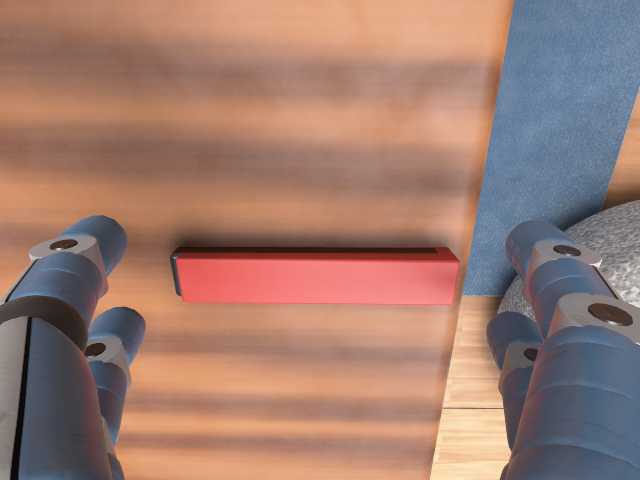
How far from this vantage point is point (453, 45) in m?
0.145

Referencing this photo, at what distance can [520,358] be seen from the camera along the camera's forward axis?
115mm

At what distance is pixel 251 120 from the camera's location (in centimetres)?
15.7

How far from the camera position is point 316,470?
0.796 feet

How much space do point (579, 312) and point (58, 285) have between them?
11.2 cm

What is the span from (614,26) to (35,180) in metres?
1.075

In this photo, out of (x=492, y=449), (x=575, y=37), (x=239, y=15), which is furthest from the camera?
(x=492, y=449)

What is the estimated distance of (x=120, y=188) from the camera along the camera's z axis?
0.556ft

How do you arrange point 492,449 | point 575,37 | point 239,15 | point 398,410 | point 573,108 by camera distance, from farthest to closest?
point 492,449 → point 573,108 → point 575,37 → point 398,410 → point 239,15

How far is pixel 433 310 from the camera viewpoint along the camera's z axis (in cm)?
19.3

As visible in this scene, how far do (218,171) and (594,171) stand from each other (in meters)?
1.048

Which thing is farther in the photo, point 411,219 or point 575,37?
point 575,37

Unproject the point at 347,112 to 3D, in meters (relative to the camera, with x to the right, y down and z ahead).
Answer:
(0.012, -0.055, 0.156)

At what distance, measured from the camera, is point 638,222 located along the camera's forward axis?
79.5cm

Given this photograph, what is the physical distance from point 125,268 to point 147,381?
0.075 meters

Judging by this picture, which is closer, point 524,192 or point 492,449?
point 524,192

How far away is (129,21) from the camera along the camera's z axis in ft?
0.470

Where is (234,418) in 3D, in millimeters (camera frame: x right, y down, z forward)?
(-53, 111, 225)

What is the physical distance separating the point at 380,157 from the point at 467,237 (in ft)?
0.197

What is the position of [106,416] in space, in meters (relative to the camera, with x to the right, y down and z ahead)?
(-0.057, 0.047, 0.097)

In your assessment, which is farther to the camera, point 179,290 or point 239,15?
point 179,290

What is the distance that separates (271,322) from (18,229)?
0.133 meters

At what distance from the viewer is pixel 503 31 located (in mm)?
145
